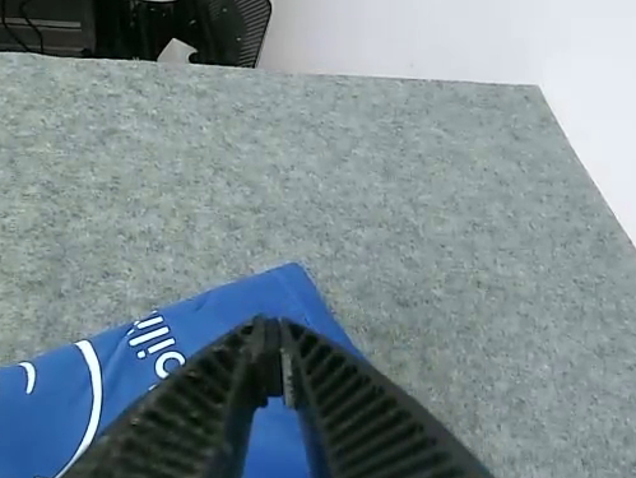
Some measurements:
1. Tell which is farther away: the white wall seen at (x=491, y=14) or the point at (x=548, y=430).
white wall seen at (x=491, y=14)
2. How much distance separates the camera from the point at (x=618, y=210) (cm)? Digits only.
43.0
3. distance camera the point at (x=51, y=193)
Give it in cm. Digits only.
30.9
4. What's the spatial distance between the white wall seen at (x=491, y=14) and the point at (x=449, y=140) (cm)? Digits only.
17.7
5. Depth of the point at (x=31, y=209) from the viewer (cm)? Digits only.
30.0
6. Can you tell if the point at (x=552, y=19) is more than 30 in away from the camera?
no
